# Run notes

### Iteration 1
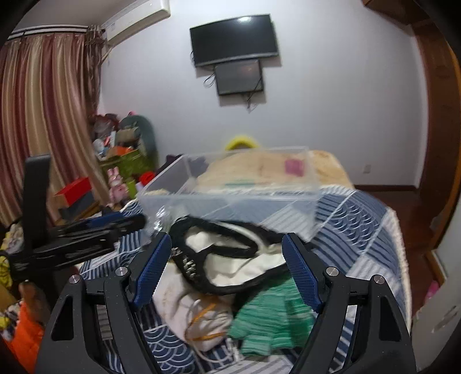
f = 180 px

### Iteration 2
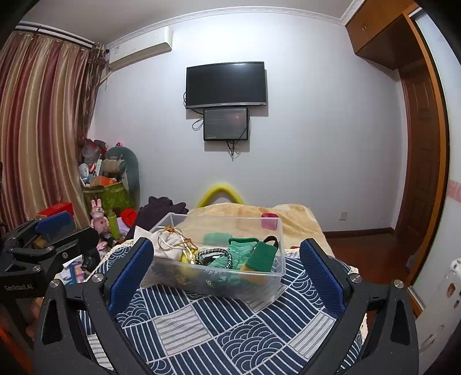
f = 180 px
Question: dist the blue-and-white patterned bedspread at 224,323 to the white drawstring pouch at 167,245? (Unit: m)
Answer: About 0.151 m.

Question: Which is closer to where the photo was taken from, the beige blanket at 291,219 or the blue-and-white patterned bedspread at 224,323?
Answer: That's the blue-and-white patterned bedspread.

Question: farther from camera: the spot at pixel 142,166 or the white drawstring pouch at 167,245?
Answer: My answer is the spot at pixel 142,166.

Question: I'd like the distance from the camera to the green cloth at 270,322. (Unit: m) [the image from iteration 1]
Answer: Estimated at 0.118 m.

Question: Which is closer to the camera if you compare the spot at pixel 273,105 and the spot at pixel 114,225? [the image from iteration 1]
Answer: The spot at pixel 114,225 sits closer.

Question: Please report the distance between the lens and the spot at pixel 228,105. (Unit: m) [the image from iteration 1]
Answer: About 1.443 m.

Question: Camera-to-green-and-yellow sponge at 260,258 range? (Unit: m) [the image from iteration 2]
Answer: 0.243 m from the camera.

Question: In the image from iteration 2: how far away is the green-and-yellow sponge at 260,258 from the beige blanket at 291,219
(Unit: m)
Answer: It's about 0.625 m.

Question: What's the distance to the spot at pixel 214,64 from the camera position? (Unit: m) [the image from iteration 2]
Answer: The camera is 1.330 m from the spot at pixel 214,64.

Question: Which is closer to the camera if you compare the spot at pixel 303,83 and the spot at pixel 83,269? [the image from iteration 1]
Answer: The spot at pixel 83,269 is closer.

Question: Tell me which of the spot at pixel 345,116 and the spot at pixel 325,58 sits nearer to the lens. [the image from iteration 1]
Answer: The spot at pixel 325,58.

